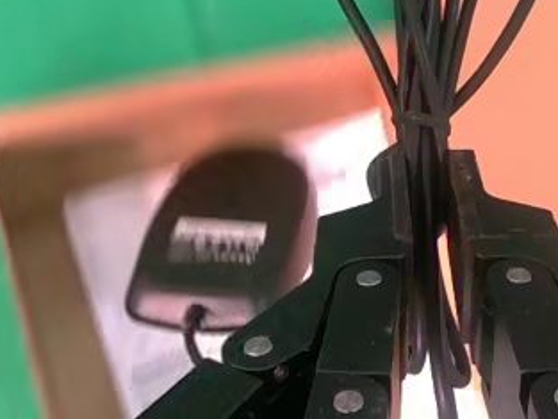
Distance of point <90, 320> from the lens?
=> 33 centimeters.
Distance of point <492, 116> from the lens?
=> 37 centimeters.
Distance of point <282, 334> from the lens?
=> 10 centimeters.
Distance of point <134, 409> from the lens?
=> 33 centimeters.
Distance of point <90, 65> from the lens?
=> 36 centimeters.
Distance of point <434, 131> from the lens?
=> 14 centimeters.
